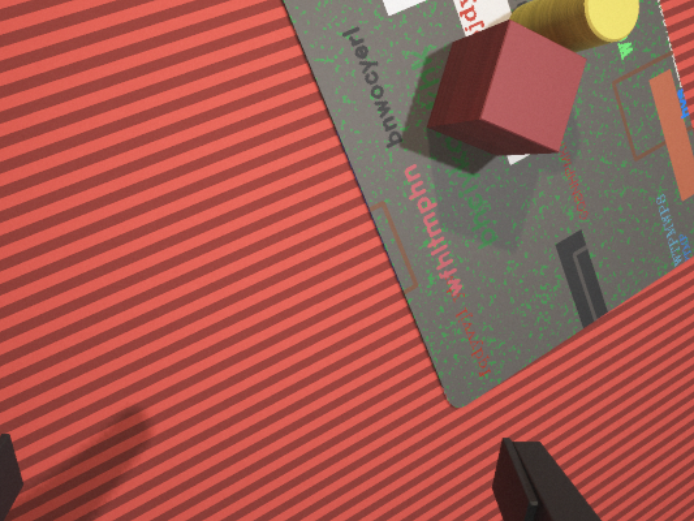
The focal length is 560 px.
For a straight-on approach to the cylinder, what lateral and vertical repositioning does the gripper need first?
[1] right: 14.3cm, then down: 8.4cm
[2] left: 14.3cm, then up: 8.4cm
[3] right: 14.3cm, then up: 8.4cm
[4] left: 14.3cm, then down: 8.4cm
3
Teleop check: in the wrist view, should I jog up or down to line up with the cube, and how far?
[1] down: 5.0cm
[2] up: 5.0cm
2
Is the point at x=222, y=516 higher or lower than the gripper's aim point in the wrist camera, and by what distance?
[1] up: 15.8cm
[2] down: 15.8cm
2
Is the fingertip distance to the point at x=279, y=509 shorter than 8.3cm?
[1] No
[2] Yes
1
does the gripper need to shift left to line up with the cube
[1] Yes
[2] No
2
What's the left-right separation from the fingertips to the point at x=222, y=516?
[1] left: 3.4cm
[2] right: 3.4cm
1
